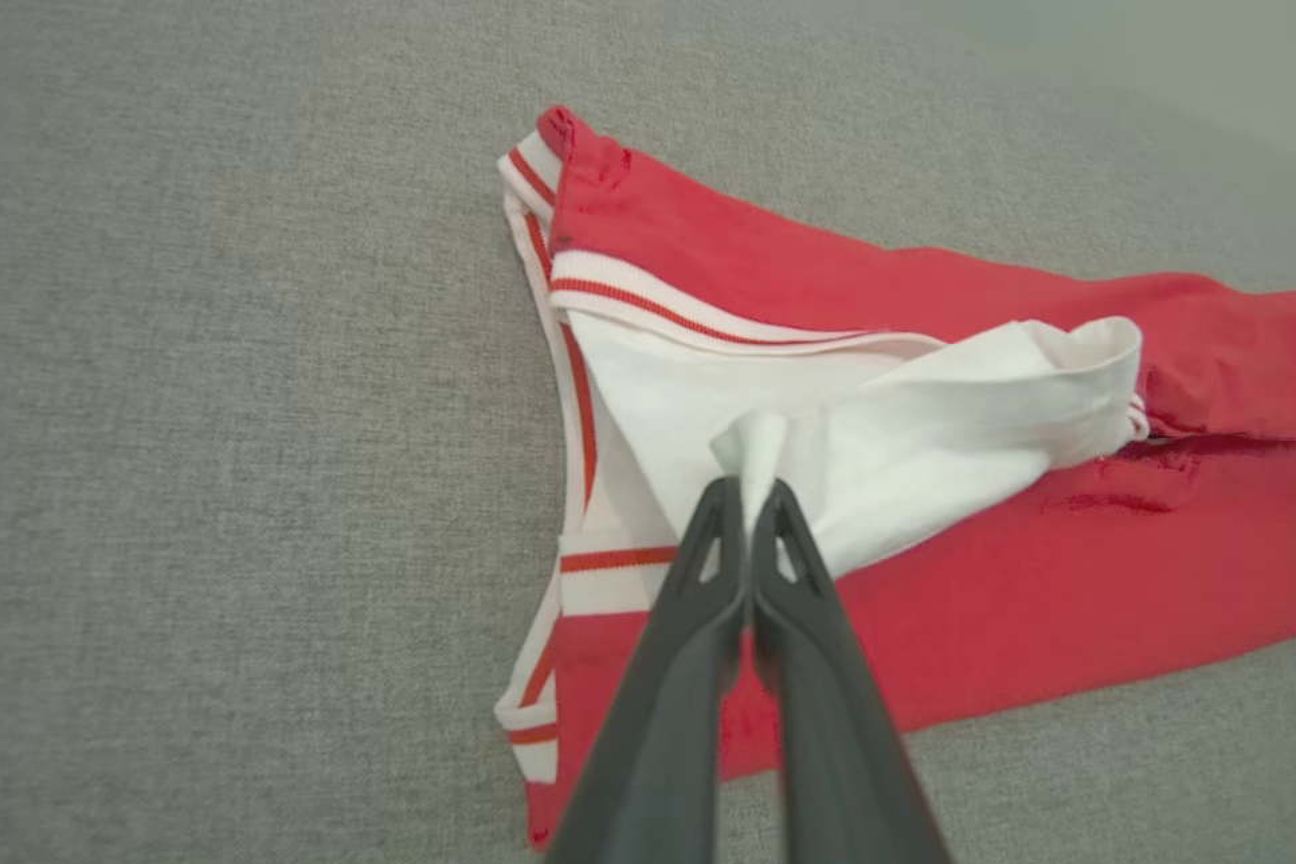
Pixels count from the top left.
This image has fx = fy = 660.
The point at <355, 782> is 0.0 in above the work surface.
